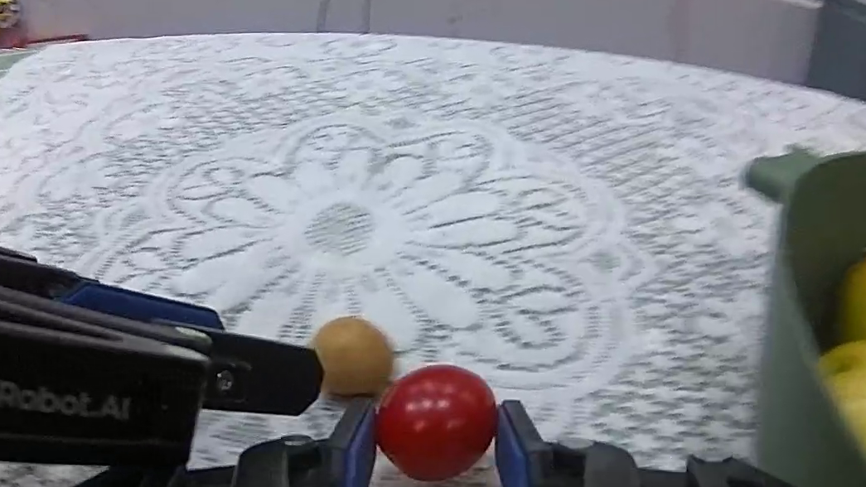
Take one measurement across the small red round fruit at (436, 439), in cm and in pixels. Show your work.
Actual span ≈ 2.7 cm
Opposite edges: (436, 365), (436, 480)
Span in pixels = 480 − 365 = 115 px
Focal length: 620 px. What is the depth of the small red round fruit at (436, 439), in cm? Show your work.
Depth = focal length × actual span ÷ span in pixels = 620 × 2.7 ÷ 115 = 14.6 cm
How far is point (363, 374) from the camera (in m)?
0.188
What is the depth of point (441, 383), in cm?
14.3
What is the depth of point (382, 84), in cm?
41.4
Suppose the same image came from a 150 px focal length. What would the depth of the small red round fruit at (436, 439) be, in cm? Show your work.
Depth = focal length × actual span ÷ span in pixels = 150 × 2.7 ÷ 115 = 3.5 cm
